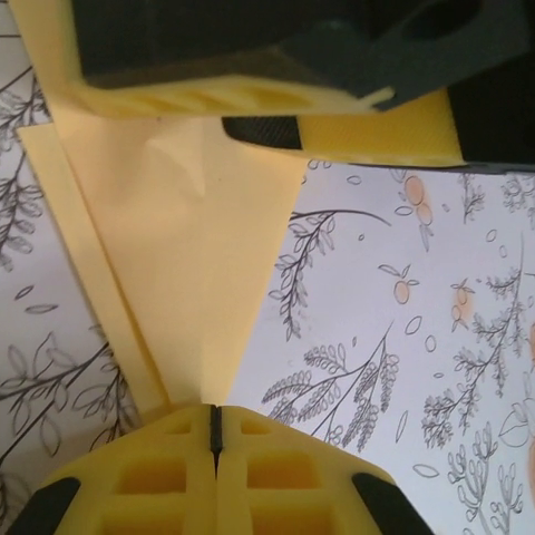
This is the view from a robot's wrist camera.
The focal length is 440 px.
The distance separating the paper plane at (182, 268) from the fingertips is 36 millimetres.
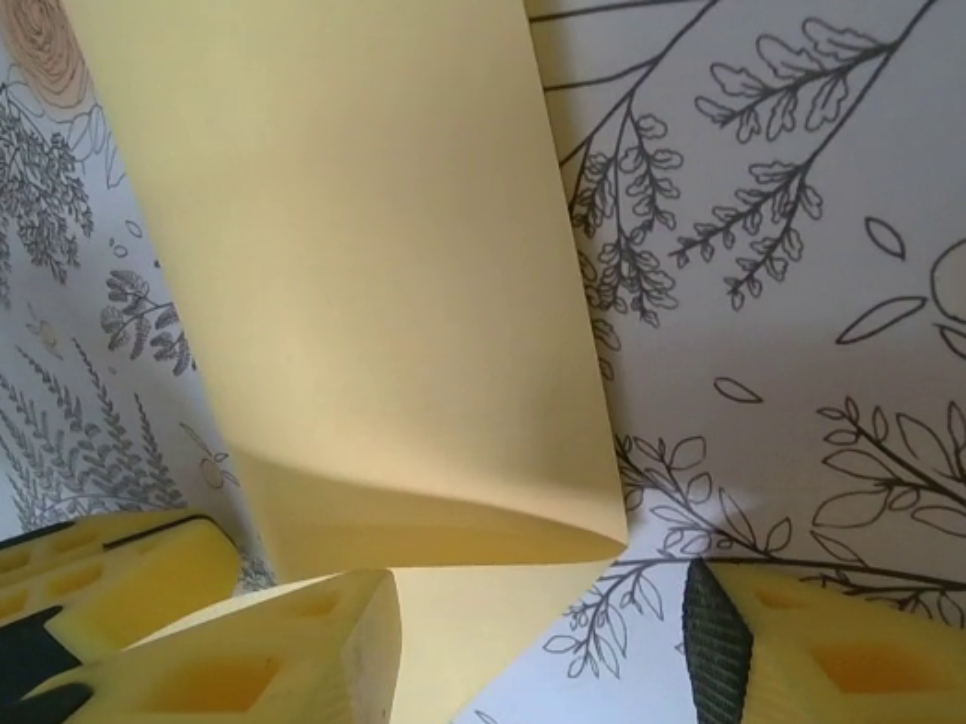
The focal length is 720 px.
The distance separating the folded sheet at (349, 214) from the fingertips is 60 millimetres.
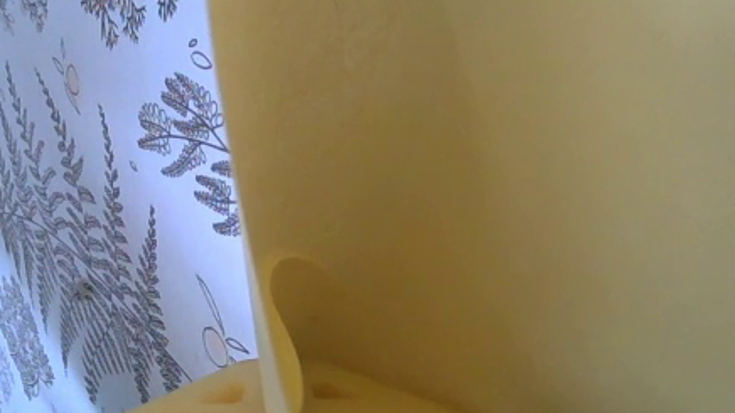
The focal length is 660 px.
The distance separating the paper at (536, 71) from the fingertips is 58 millimetres.
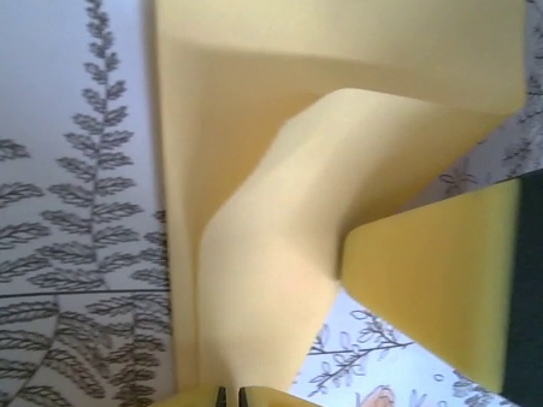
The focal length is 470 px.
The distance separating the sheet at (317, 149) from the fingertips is 55 millimetres.
